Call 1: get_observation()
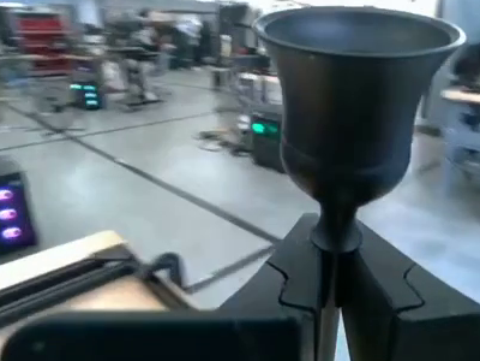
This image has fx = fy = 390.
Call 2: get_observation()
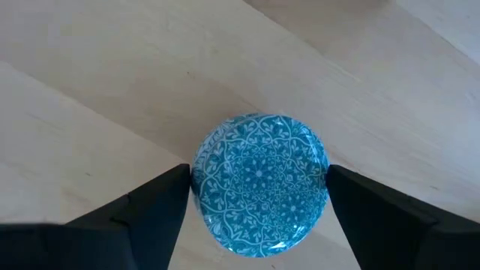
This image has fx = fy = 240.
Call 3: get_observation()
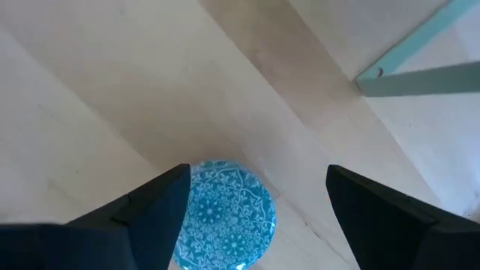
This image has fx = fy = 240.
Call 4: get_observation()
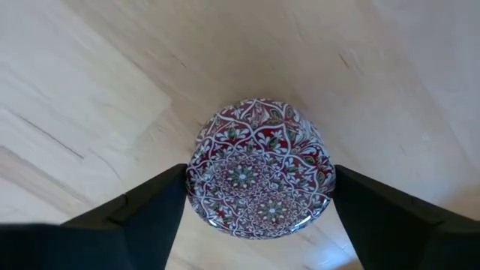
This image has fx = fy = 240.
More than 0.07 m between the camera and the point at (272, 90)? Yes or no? yes
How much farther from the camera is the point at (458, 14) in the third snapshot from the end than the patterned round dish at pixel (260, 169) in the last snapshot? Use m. 0.05
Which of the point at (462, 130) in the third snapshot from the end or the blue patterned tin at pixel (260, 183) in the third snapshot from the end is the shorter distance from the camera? blue patterned tin at pixel (260, 183) in the third snapshot from the end
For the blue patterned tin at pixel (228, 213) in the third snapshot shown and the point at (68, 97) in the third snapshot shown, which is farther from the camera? point at (68, 97) in the third snapshot shown
